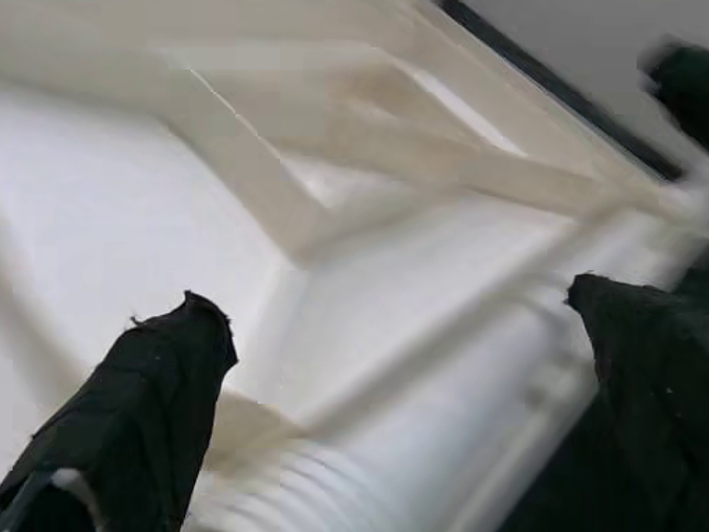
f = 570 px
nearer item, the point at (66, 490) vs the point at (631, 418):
the point at (66, 490)
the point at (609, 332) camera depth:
0.091m
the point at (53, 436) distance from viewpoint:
0.064m
